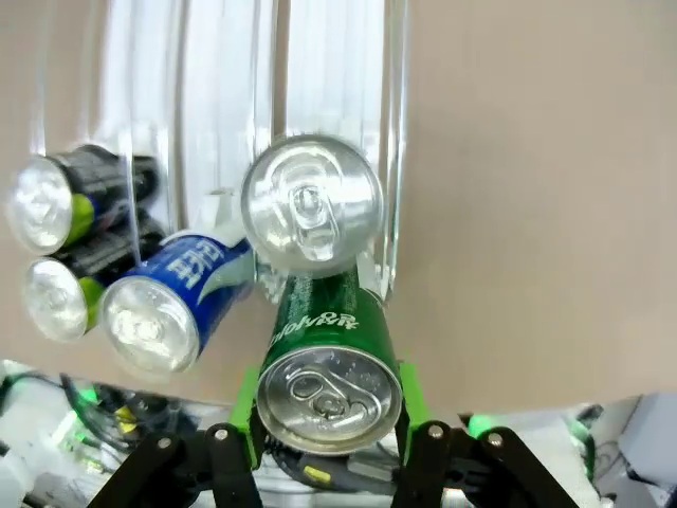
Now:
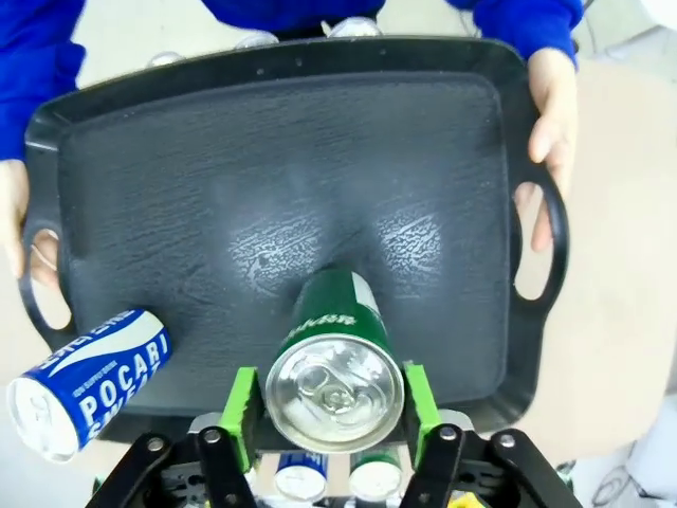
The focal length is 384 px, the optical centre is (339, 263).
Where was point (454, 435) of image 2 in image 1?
on the gripper
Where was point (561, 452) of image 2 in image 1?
[612, 381]
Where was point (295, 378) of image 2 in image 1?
moved
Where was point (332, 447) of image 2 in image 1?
moved
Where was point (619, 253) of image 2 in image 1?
out of view
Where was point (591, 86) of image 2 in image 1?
out of view
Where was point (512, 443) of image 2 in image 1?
on the gripper
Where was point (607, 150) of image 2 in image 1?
out of view
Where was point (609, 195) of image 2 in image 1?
out of view
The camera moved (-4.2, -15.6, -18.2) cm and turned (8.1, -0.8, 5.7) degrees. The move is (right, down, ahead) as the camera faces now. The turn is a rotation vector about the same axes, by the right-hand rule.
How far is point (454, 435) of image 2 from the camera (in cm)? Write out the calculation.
Same point in image 1: it moves with the camera, so can't triangulate
Estimated depth: about 9.3 cm
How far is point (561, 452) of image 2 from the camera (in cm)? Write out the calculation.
Same point in image 1: (612, 381)
Lens distortion: too large to triangulate
Estimated depth: about 47.6 cm
